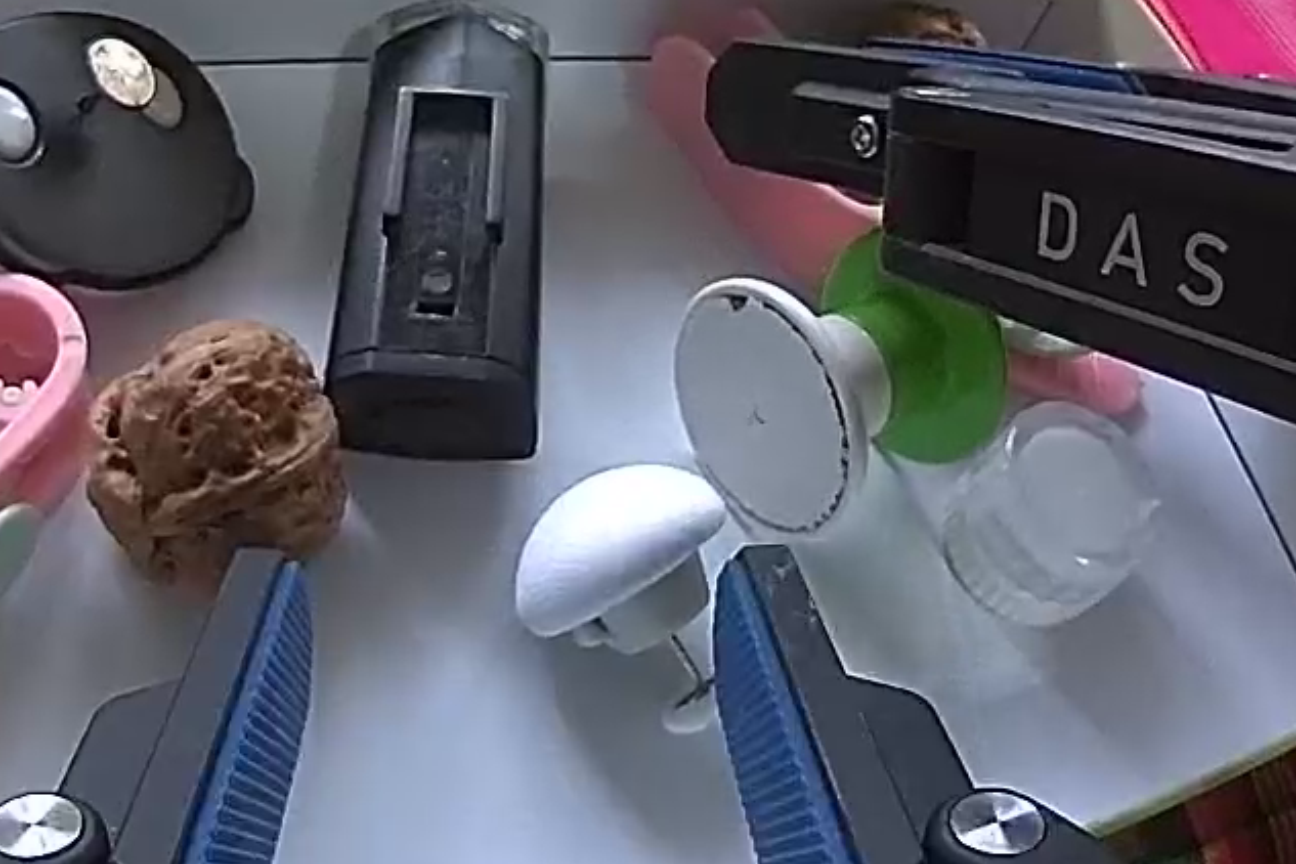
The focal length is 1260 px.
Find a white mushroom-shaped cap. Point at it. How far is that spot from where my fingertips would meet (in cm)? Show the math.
Where the fingertips would meet: pixel (506, 590), depth ≈ 13.1 cm
White mushroom-shaped cap: pixel (617, 547), depth ≈ 13.1 cm
Forward = object depth - fingertip depth = 13.1 - 13.1 = 0.0 cm
Right of the fingertips ≈ 1.2 cm
Down from the fingertips ≈ -0.5 cm
Distance = sqrt(forward^2 + right^2 + down^2) = sqrt(0.0^2 + 1.2^2 + (-0.5)^2) = 1.3 cm
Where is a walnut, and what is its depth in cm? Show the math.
Pixel: (220, 437)
Edge pixels: (89, 490), (334, 417)
Size in pixels = sqrt((334 - 89)^2 + (490 - 417)^2) = 256 px
Actual size ≈ 2.7 cm
Depth = focal length * actual size / size in pixels = 1260 * 2.7 / 256 = 13.3 cm
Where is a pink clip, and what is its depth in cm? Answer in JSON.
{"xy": [3, 342], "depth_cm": 14.0}
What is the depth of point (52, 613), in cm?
13.4
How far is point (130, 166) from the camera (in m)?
0.157
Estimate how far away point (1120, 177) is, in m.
0.091
